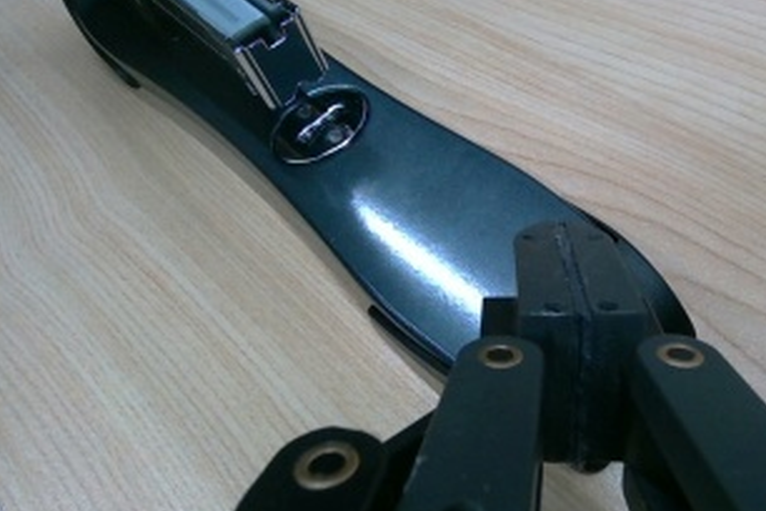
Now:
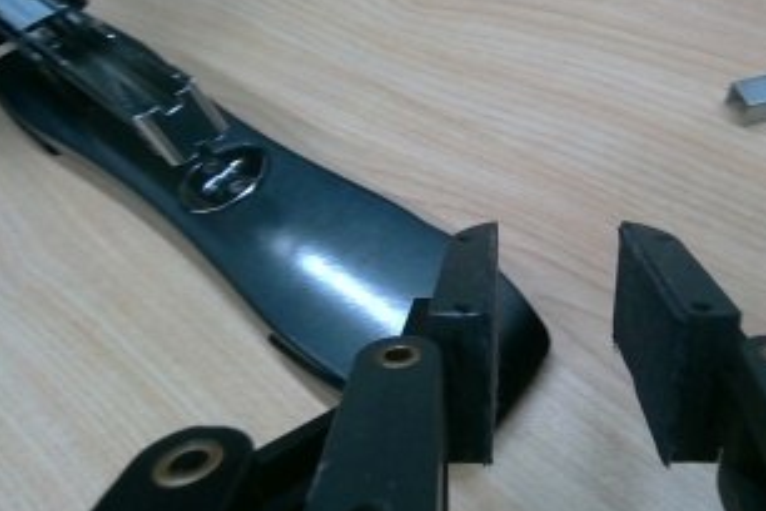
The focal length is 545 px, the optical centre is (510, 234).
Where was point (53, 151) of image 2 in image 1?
[133, 84]
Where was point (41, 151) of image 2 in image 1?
[118, 83]
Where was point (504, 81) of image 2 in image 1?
[618, 23]
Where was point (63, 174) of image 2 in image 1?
[140, 110]
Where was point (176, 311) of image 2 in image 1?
[254, 266]
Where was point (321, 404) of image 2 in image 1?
[418, 383]
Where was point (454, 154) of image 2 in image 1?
[562, 104]
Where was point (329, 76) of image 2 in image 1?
[417, 13]
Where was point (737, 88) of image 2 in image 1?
out of view
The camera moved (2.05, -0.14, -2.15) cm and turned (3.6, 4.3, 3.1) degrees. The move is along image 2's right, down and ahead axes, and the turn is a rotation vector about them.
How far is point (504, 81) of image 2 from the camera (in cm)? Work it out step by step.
In image 1: (618, 23)
Lens distortion: small
With the camera's turn undone = (618, 23) rotated by (-3.6, -4.3, -3.1) degrees = (564, 59)
Disparity in x = 564 − 504 = 60 px
Pixels from centre = 564 − 510 = 54 px
Depth = (focal length × move right − pixels from centre × move ahead) / disparity = (545 × 2.05 − 54 × (-2.15)) / 60 = (1117.25 − (-116.1)) / 60 = 1233.35 / 60 = 20.6 cm
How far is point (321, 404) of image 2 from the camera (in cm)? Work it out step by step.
In image 1: (418, 383)
Lens distortion: small
With the camera's turn undone = (418, 383) rotated by (-3.6, -4.3, -3.1) degrees = (383, 429)
Disparity in x = 383 − 321 = 62 px
Pixels from centre = 383 − 510 = -127 px
Depth = (focal length × move right − pixels from centre × move ahead) / disparity = (545 × 2.05 − (-127) × (-2.15)) / 62 = (1117.25 − 273.05) / 62 = 844.2 / 62 = 13.6 cm
